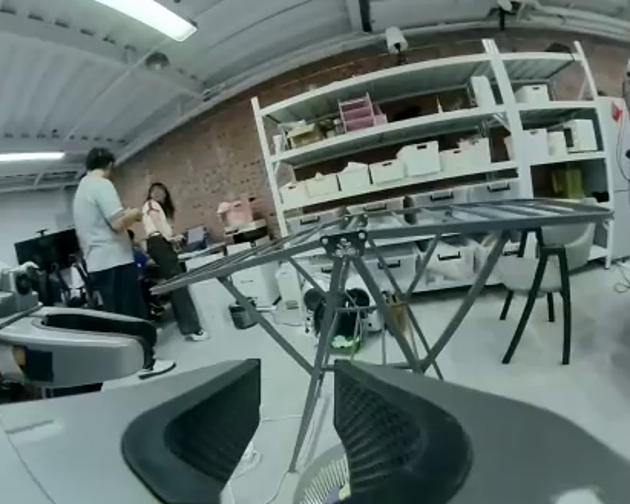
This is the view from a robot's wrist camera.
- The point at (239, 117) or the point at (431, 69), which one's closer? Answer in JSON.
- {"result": "point at (431, 69)"}
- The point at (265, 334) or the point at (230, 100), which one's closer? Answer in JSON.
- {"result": "point at (265, 334)"}
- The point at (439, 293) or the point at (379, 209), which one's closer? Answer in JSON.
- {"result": "point at (379, 209)"}
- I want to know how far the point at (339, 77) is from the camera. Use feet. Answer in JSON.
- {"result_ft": 6.8}
